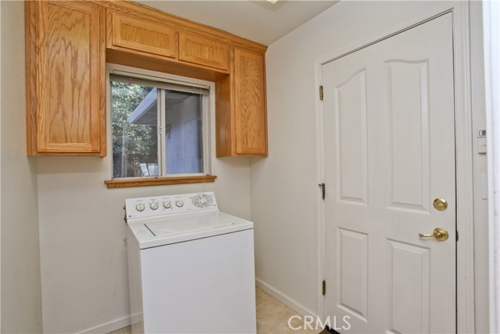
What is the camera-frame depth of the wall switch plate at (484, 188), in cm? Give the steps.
Edges: (484, 174), (484, 199)
Real span parallel to the image plane ≈ 11.8 cm
Apparent span = 199 - 174 = 25 px
Focal length ≈ 240 px
Distance from the camera = focal length × real span / apparent span = 240 × 11.8 / 25 = 113.3 cm
